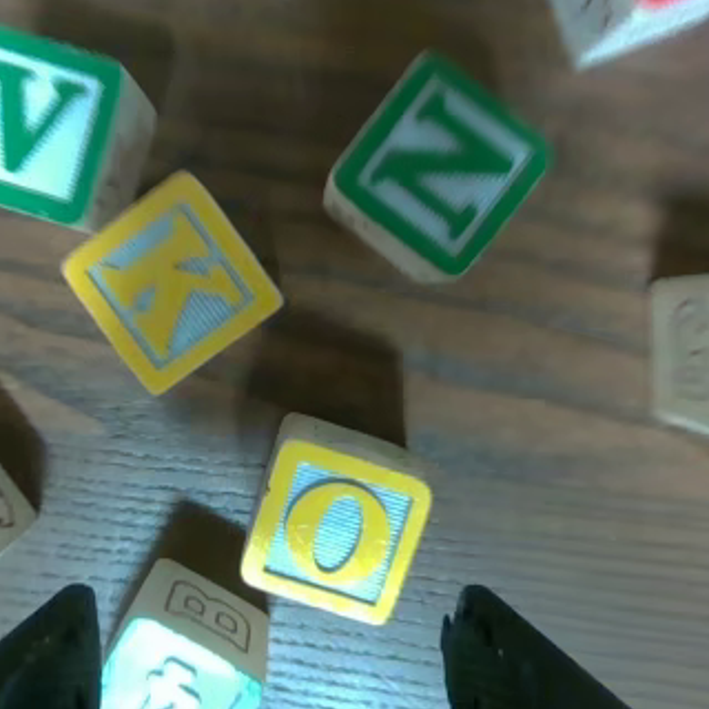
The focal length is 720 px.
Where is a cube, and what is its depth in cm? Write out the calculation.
Pixel: (52, 118)
Opposite edges: (21, 210), (70, 47)
Apparent size = sqrt((70 - 21)**2 + (210 - 47)**2) = 170 px
Real size ~ 3.0 cm
Distance = focal length * real size / apparent size = 720 * 3.0 / 170 = 12.7 cm
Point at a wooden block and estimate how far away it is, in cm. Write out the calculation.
Pixel: (342, 512)
Opposite edges: (263, 496), (417, 545)
Apparent size = sqrt((417 - 263)**2 + (545 - 496)**2) = 162 px
Real size ~ 3.0 cm
Distance = focal length * real size / apparent size = 720 * 3.0 / 162 = 13.3 cm
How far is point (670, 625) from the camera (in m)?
0.17
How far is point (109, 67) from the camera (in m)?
0.13
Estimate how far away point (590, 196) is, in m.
0.16
